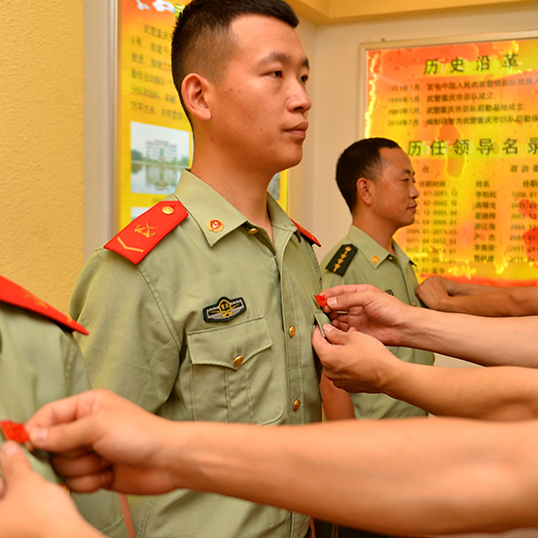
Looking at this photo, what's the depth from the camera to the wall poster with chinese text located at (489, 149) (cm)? About 217.8 centimetres from the camera.
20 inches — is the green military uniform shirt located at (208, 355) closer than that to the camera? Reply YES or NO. NO
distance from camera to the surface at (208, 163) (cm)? Around 109.0 centimetres.
